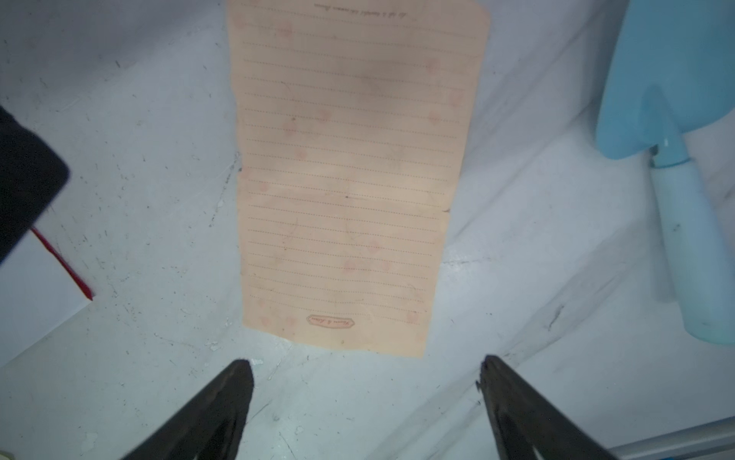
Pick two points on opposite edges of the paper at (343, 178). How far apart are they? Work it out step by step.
True size ≈ 14.3 cm
Edge pixels: (238, 178), (457, 178)
Apparent size = 457 − 238 = 219 px
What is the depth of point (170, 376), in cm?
22.1
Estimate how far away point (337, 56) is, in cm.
14.9
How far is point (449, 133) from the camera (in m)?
0.156
